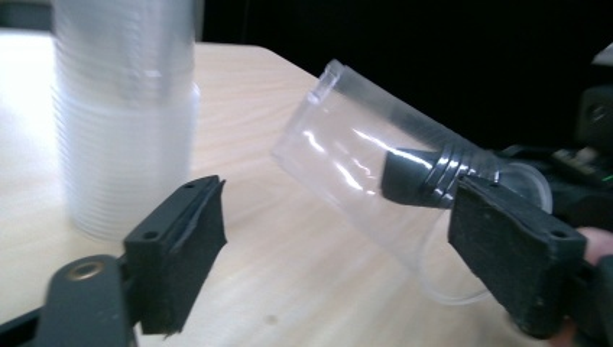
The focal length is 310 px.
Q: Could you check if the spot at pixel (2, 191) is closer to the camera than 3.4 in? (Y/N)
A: N.
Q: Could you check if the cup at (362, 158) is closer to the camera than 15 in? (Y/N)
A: Y.
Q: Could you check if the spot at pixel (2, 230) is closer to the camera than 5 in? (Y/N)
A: N.
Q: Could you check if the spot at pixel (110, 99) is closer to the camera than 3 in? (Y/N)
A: N.
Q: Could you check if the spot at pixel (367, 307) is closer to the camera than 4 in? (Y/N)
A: N.
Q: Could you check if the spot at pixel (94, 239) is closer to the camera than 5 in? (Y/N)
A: N.
